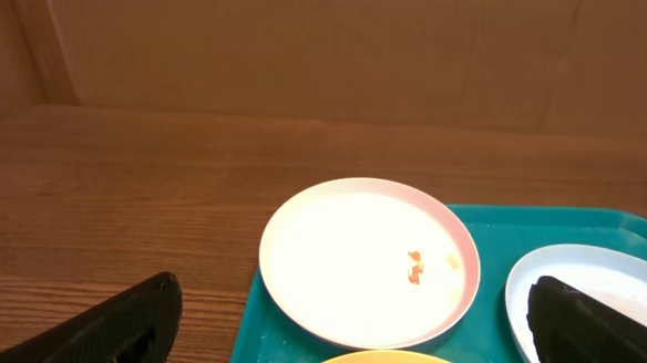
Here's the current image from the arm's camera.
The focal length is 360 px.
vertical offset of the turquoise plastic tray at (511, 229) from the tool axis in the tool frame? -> down by 16.0 cm
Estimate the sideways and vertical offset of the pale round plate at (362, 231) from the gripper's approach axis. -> right by 0.7 cm; down by 14.2 cm
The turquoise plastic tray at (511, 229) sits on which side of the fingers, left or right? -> right
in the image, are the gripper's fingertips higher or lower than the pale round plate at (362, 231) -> lower
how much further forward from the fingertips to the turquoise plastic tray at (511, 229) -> 24.5 cm
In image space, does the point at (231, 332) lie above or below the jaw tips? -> below
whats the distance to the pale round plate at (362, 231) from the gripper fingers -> 25.9 cm
